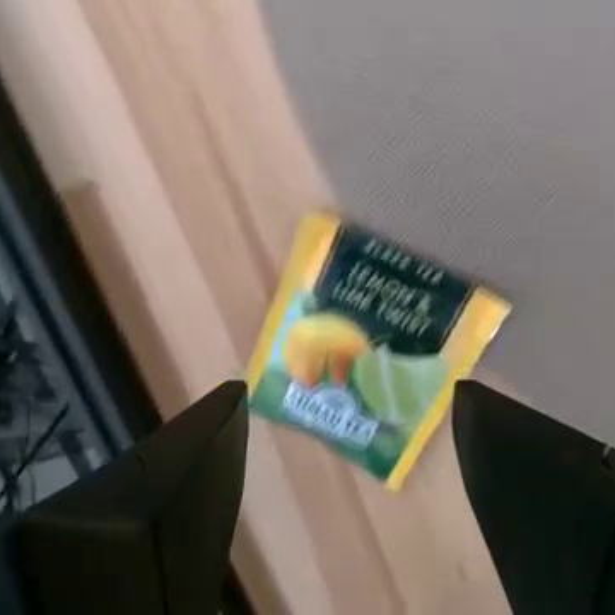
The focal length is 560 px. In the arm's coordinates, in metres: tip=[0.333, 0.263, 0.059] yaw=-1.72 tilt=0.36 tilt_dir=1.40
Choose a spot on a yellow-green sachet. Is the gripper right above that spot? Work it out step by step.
Yellow-green sachet: at (376, 349)
Spot straight below the gripper: (415, 307)
Error right in the picture ≈ -0.012 m
Error up in the picture ≈ -0.016 m
Picture right, in the arm's axes = (cos(yaw), sin(yaw)) = (cos(-1.72), sin(-1.72)) = (-0.149, -0.989)
Picture up, in the arm's axes = (-sin(yaw), cos(yaw)) = (0.989, -0.149)
Move = error right × picture right + error up × picture up = -0.012 × (-0.149, -0.989) + (-0.016) × (0.989, -0.149) = (-0.014, 0.014) m
Target = tip + move = (0.333, 0.263) + (-0.014, 0.014) = (0.319, 0.277) m
Distance to move = √((-0.014)² + 0.014²) = 0.01980 m
Lined up (within 0.02 m)? 0.01980 < 0.02, so yes
